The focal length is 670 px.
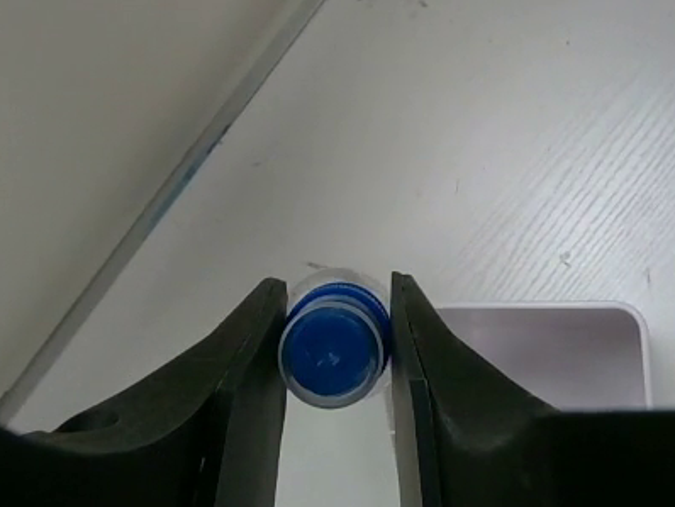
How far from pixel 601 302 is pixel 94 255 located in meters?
0.348

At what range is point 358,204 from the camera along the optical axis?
0.413m

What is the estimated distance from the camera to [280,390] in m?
0.123

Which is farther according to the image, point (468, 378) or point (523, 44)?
point (523, 44)

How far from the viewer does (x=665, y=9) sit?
13.62 inches

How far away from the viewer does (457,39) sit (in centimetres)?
39.8

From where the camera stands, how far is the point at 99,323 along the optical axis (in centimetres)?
49.4

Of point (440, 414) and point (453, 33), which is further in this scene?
point (453, 33)

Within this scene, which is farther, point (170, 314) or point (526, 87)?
point (170, 314)

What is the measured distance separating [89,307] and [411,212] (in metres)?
0.257

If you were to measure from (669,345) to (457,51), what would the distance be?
20.3 centimetres

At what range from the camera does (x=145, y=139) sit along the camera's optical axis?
453 millimetres

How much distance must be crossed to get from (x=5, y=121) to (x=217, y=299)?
6.55 inches

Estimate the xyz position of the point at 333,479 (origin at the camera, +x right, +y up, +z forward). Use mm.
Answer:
(-2, -129, 396)

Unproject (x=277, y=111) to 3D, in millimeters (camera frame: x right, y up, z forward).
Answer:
(-40, 96, 450)

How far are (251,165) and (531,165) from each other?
0.187 meters

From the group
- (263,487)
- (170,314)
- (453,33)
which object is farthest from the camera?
(170,314)

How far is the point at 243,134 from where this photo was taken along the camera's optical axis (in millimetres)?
460

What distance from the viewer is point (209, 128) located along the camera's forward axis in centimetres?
47.5

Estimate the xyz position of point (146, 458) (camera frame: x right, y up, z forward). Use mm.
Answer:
(-15, -16, 54)

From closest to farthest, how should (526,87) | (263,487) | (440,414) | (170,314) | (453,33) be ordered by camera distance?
(440,414)
(263,487)
(526,87)
(453,33)
(170,314)

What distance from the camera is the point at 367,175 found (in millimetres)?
413

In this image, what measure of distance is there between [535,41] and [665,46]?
0.071 m
